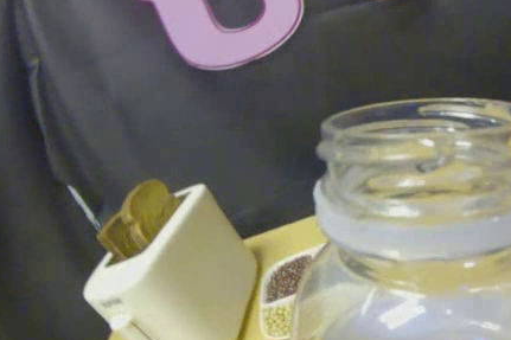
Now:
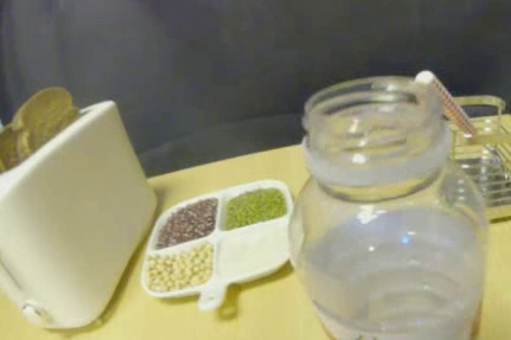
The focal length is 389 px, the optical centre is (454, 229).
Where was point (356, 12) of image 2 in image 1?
[393, 68]
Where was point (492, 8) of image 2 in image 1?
out of view
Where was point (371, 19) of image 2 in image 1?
[408, 72]
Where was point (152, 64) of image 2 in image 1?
[219, 138]
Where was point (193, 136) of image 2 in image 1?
[273, 195]
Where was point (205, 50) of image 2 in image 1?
[266, 120]
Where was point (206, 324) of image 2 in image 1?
out of view
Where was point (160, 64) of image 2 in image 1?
[227, 137]
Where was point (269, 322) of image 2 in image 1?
out of view
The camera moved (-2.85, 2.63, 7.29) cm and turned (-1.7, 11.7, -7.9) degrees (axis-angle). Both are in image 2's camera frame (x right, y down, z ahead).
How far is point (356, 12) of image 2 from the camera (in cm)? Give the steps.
In image 1: (393, 68)
Lens distortion: too large to triangulate
Depth by eye ≈ 48.3 cm
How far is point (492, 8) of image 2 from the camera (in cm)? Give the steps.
In image 1: out of view, so can't triangulate
Depth by eye ≈ 54.2 cm
